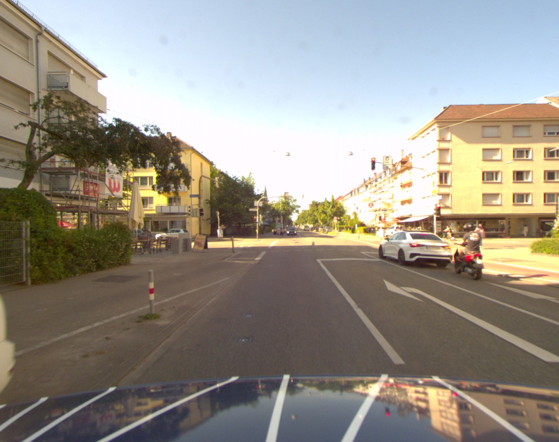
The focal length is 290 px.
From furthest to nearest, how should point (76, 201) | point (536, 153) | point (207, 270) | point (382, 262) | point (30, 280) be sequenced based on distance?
point (536, 153)
point (76, 201)
point (382, 262)
point (207, 270)
point (30, 280)

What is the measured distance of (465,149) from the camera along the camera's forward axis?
3513cm

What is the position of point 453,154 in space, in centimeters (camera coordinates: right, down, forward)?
(2126, -805, 3523)

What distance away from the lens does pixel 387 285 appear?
25.1ft

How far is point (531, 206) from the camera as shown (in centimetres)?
3473

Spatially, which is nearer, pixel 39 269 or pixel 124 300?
pixel 124 300

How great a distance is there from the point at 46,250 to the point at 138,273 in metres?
2.87

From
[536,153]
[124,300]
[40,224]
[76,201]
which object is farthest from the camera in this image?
[536,153]

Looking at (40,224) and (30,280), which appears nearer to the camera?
(30,280)

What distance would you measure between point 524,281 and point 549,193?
37588 millimetres

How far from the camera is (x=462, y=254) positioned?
352 inches

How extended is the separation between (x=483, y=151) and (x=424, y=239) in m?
32.5

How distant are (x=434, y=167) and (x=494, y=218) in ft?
30.8

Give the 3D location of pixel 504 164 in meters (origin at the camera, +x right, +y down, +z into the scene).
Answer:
(27.49, -6.82, 34.97)

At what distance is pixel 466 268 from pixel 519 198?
3627cm

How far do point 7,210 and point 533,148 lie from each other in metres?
47.4

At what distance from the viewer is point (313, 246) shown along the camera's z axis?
2214 cm

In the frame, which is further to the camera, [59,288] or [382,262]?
[382,262]

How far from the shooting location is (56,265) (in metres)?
7.69

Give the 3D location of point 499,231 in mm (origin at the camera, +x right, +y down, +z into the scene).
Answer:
(26948, 1305, 34700)

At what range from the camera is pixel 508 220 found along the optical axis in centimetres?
3485

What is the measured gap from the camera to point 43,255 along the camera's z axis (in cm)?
747

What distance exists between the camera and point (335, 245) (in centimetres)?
2225
